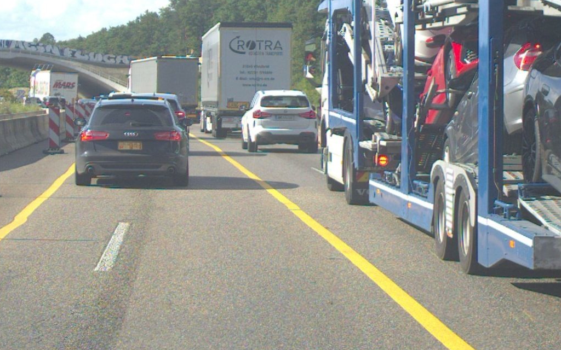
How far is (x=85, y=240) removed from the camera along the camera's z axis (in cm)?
1921

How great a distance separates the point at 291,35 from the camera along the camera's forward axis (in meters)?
64.9

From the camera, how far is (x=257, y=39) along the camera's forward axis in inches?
2554

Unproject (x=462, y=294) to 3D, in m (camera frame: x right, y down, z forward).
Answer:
(1.40, 0.92, 14.59)

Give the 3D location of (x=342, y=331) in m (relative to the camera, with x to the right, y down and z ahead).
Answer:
(0.40, 1.01, 12.24)

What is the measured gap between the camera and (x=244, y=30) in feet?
212

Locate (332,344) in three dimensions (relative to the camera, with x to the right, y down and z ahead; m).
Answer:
(0.32, 1.04, 11.66)

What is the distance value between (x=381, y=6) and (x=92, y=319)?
12540 millimetres

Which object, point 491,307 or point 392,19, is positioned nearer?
point 491,307

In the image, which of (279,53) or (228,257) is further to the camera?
(279,53)

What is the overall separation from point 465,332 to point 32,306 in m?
3.14

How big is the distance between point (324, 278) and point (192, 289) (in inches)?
52.3

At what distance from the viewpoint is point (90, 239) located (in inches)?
763

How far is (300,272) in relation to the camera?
53.0 ft

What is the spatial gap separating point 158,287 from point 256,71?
50.4 meters

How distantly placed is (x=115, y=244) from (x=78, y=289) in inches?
164

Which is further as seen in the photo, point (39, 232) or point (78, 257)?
point (39, 232)

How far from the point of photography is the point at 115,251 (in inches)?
711

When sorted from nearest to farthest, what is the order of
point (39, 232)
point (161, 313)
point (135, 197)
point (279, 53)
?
point (161, 313)
point (39, 232)
point (135, 197)
point (279, 53)

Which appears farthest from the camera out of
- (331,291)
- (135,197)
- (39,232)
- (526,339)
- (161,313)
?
(135,197)

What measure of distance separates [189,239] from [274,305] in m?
6.13

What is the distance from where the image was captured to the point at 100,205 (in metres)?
25.3

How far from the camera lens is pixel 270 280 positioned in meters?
15.3
